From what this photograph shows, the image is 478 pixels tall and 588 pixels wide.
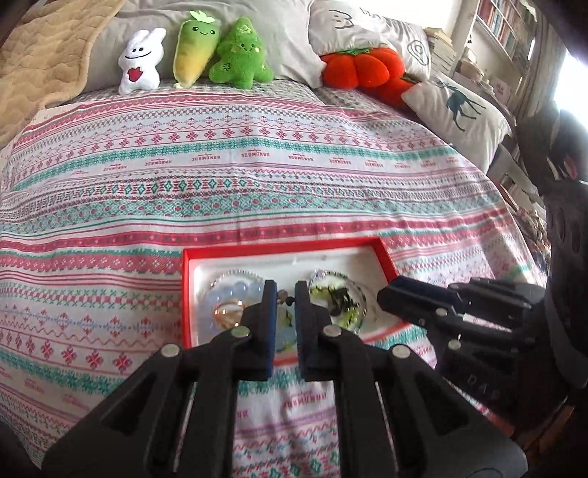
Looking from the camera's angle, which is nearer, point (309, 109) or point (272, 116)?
point (272, 116)

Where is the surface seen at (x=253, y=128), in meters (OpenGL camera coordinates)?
(-0.049, 0.161, -0.324)

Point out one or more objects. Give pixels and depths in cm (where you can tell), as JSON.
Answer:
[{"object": "striped bedspread", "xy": [257, 165], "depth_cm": 30.1}, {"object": "green bead bracelet", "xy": [339, 298]}, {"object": "orange pumpkin cushion", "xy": [360, 68], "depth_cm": 56.8}, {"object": "pale blue bead bracelet", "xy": [230, 292]}, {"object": "red jewelry box", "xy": [187, 294], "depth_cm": 14.8}, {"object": "small earring", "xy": [283, 295], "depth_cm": 16.5}]

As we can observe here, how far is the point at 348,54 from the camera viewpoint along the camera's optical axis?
1.946 ft

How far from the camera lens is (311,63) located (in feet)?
1.900

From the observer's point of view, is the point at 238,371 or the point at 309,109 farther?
the point at 309,109

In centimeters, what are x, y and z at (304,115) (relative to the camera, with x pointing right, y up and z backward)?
(3.6, 21.5, -37.8)

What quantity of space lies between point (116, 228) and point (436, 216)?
475mm

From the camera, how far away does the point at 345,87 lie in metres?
0.637

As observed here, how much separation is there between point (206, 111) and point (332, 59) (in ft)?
1.900

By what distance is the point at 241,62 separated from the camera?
42.0 cm

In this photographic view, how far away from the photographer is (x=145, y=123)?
0.285 meters

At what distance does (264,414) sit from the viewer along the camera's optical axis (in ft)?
0.461

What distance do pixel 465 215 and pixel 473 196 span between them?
0.208 feet

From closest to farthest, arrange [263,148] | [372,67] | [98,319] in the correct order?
[98,319] → [263,148] → [372,67]

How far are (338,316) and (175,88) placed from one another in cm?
56.4

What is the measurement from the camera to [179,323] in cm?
17.0

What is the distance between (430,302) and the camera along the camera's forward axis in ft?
0.371
